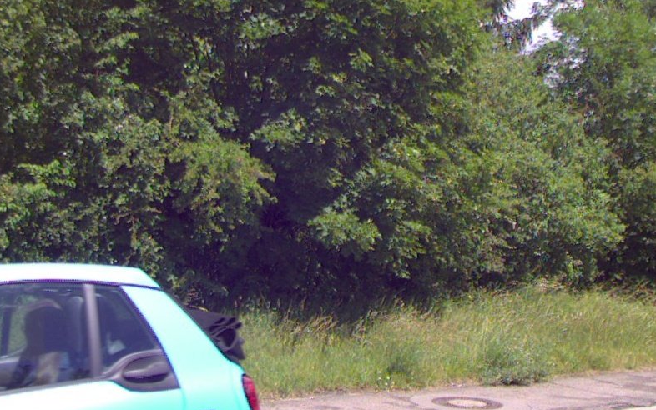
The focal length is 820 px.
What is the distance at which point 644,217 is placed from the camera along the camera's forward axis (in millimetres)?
21319

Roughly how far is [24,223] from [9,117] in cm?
203

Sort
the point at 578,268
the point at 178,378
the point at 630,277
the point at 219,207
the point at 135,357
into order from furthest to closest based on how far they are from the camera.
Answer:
1. the point at 630,277
2. the point at 578,268
3. the point at 219,207
4. the point at 178,378
5. the point at 135,357

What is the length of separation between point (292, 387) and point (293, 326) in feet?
1.11

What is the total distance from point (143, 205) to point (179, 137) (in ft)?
5.02

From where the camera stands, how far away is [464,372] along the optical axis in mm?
11092

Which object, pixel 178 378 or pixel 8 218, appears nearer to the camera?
pixel 178 378

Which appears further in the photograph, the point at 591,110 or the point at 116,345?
the point at 591,110

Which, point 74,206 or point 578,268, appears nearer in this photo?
point 74,206

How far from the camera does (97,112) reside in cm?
1206

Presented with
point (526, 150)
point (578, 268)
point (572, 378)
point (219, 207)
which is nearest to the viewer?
point (572, 378)

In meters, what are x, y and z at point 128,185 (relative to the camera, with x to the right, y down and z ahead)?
(-2.98, -0.28, 12.02)

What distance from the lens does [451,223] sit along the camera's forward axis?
15.1m

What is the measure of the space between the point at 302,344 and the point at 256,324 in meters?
0.23

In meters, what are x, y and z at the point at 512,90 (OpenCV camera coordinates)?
(4.00, -2.41, 18.84)

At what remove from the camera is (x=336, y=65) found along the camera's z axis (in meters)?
13.3

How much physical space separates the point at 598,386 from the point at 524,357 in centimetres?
96

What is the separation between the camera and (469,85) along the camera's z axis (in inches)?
648

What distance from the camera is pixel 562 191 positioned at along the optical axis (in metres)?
18.0

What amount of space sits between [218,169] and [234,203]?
2.49 feet

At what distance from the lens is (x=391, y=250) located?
15.8 metres

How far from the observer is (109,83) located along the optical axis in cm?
1204

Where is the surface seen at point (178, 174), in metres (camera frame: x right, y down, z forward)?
(-2.30, -0.45, 12.40)
